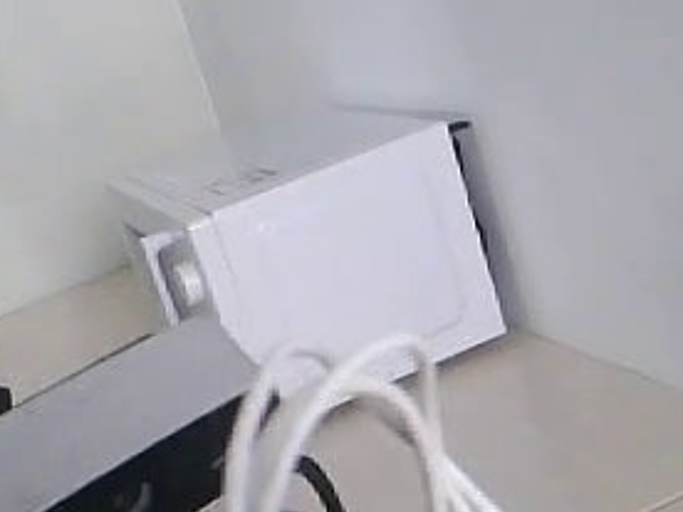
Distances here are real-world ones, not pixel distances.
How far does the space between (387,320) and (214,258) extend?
0.656 feet

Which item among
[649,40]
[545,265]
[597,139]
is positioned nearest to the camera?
[649,40]

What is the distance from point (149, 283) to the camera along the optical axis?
139.6 centimetres

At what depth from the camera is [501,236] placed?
1.327 meters

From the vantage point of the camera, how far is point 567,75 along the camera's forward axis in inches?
43.53

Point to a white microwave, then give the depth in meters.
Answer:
(332, 228), 1.260 meters

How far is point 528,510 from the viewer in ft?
3.294

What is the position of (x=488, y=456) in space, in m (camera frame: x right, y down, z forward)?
(0.130, 0.179, 1.109)

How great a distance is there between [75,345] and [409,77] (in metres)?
0.714

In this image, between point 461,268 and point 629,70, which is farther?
point 461,268

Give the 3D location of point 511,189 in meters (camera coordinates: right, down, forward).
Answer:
(0.172, -0.068, 1.272)

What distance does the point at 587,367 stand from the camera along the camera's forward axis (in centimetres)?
122.7

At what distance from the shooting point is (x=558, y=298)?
1.264 metres

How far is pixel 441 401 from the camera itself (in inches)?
48.93

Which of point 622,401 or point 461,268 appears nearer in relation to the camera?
point 622,401

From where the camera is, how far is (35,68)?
2.104 meters

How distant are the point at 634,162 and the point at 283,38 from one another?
77.3 centimetres

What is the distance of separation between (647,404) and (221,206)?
449 mm
